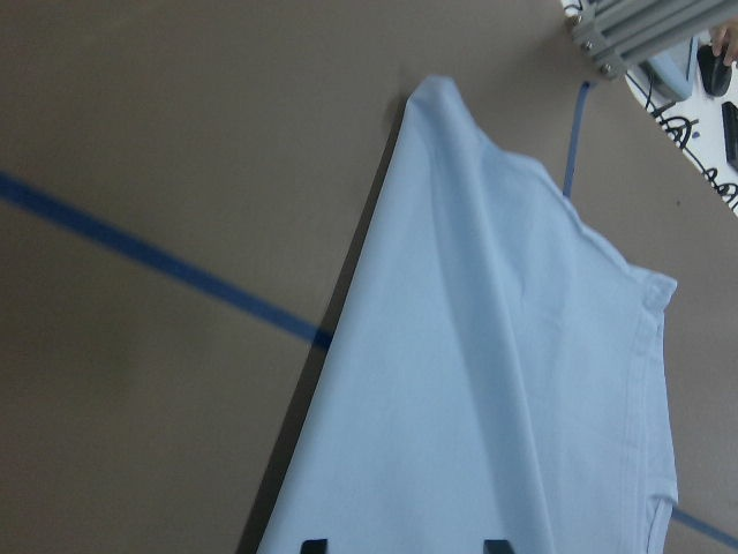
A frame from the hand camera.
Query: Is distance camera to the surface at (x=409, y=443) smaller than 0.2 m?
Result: no
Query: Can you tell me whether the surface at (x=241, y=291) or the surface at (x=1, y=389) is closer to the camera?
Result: the surface at (x=1, y=389)
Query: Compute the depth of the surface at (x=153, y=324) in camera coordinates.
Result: roughly 0.228 m
